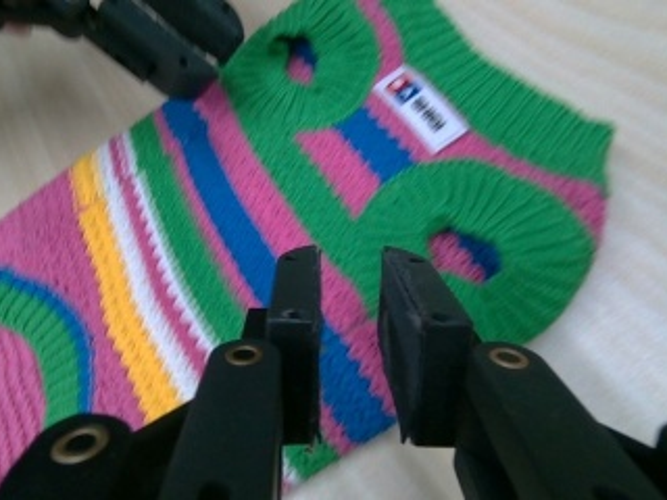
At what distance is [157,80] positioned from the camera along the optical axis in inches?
5.92

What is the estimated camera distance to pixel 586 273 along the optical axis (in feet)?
0.44

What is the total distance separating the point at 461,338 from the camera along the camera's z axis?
7.4 cm

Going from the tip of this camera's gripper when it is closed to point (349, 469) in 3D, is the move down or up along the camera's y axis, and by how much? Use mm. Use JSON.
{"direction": "down", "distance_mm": 56}

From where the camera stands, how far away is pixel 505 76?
0.16 meters

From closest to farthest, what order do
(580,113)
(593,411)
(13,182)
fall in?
(593,411) → (580,113) → (13,182)

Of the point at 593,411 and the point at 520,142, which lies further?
the point at 520,142

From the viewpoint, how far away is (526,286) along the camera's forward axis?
0.381 ft

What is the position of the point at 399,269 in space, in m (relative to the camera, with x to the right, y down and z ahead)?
(0.013, 0.004, 0.093)

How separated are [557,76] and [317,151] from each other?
0.09 meters

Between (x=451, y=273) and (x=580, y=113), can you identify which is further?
(x=580, y=113)

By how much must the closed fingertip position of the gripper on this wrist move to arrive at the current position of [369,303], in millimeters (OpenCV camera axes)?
(9, 7, 19)

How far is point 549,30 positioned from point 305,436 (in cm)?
16.5

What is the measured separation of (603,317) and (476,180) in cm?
5.4

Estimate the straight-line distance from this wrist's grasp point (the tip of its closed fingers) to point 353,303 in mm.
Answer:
23

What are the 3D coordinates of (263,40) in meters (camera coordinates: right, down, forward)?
(-0.029, -0.087, 0.187)

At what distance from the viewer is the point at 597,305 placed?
133 mm

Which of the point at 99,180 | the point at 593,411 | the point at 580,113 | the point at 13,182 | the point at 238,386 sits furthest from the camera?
the point at 13,182

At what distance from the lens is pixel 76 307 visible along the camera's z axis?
0.565ft

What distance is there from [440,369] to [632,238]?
9.6 centimetres

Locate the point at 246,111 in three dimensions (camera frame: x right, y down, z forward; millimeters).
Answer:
(-35, -56, 181)

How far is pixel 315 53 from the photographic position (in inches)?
7.15

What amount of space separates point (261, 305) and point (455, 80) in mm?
104

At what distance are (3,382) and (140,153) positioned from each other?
10.8cm

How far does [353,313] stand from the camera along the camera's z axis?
13.2 centimetres

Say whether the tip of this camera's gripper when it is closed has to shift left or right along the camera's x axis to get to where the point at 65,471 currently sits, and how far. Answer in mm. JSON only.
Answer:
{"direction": "left", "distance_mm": 32}

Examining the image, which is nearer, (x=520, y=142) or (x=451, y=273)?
(x=451, y=273)
